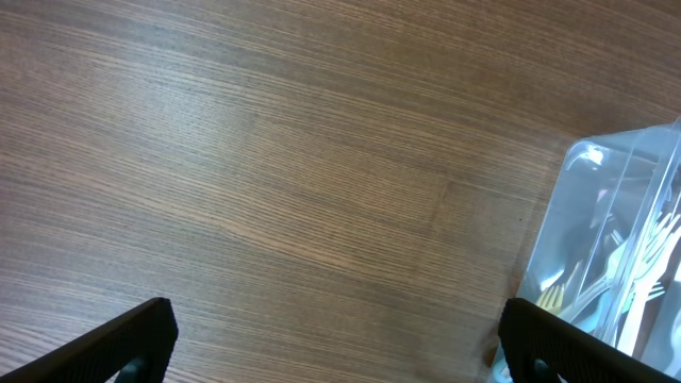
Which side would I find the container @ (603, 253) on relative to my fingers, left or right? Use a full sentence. The container @ (603, 253) is positioned to the gripper's right.
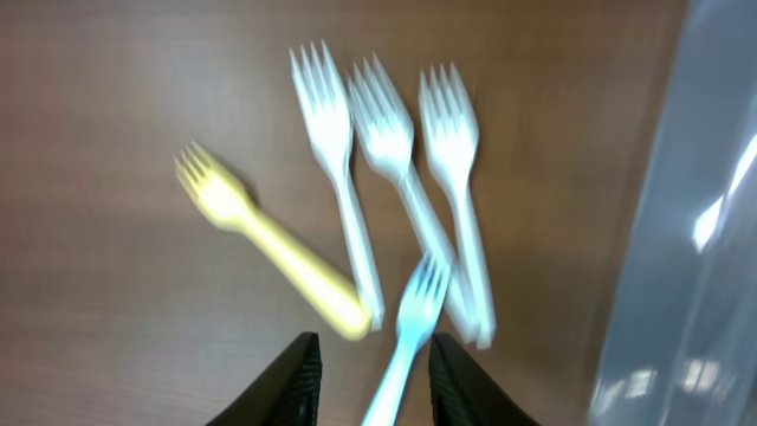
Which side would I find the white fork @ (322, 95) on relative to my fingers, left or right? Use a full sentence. The white fork @ (322, 95) is positioned to the gripper's left.
